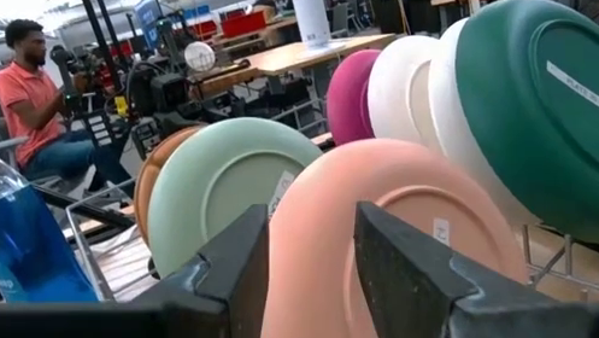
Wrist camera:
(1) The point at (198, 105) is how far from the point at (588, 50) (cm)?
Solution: Approximately 49.0 cm.
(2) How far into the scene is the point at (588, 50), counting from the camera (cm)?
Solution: Approximately 35.4 cm.
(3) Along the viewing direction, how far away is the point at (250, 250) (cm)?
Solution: Approximately 7.5 cm.
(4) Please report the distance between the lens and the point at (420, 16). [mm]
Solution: Approximately 3455 mm.
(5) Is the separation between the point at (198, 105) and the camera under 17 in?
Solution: No.
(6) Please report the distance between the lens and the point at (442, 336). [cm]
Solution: Approximately 6.3 cm.
